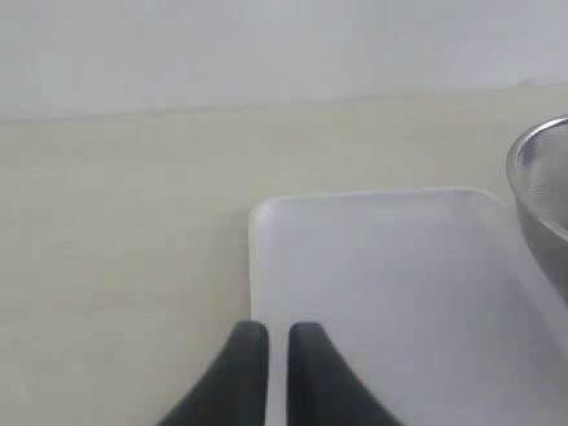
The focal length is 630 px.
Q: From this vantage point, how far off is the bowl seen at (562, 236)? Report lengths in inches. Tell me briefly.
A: The distance between the lens and the bowl seen at (562, 236) is 13.0 inches.
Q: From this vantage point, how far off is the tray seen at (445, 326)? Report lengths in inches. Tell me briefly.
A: The distance between the lens and the tray seen at (445, 326) is 15.4 inches.
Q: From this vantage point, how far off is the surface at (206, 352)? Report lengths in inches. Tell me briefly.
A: The distance between the lens and the surface at (206, 352) is 14.8 inches.
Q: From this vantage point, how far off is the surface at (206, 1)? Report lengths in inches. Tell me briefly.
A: The distance between the lens and the surface at (206, 1) is 24.5 inches.
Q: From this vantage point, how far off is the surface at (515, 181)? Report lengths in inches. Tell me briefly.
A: The distance between the lens and the surface at (515, 181) is 15.1 inches.
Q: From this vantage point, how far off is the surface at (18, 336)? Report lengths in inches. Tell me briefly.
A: The distance between the lens and the surface at (18, 336) is 15.4 inches.
